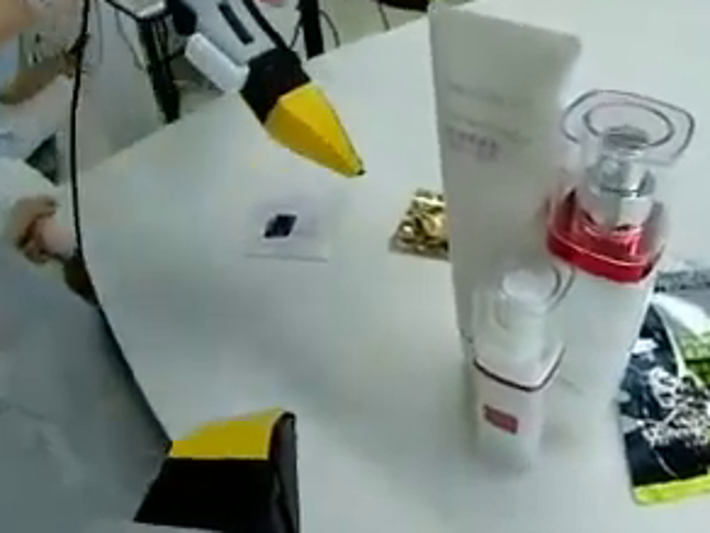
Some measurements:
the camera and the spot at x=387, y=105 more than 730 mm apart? no
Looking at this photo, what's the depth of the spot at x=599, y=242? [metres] The spot at x=599, y=242 sits about 0.150 m away.
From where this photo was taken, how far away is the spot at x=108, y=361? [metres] 0.326 m from the camera.
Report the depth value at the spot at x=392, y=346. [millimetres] Depth: 295 mm.
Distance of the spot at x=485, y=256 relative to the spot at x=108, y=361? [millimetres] Roughly 269 mm.
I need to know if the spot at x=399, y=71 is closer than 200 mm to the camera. no
